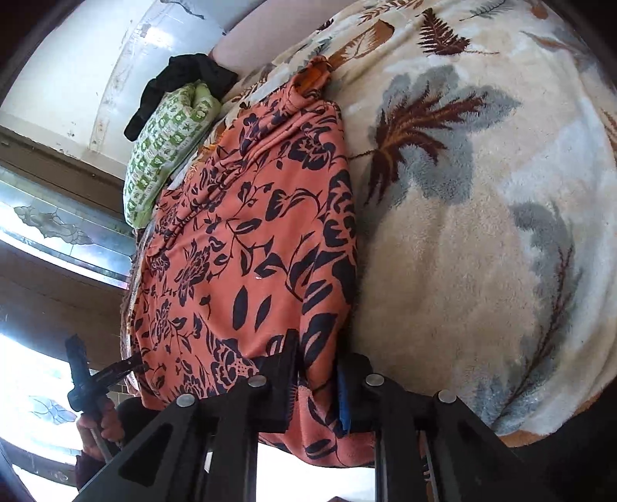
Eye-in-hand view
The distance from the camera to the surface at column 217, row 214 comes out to 26.5 centimeters.
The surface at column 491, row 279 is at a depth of 8.1 centimeters.
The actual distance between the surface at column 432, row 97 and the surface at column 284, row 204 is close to 14.5 centimeters.
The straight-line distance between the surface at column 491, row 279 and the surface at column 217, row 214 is 27.6 centimeters.
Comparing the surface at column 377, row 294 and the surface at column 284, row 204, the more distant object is the surface at column 284, row 204.
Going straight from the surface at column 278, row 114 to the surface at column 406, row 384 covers 24.8 centimeters.
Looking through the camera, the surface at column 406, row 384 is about 9.2 centimeters away.
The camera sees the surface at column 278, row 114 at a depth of 20.1 centimeters.
